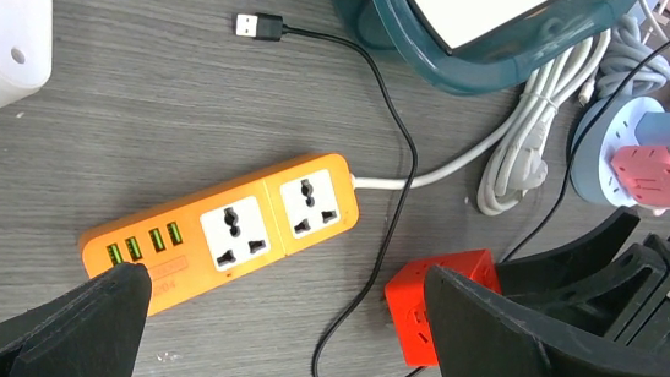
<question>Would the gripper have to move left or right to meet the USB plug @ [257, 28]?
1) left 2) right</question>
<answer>1</answer>
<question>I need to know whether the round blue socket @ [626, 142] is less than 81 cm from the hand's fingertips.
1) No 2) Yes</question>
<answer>2</answer>
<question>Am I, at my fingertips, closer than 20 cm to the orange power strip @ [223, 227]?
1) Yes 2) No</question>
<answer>1</answer>
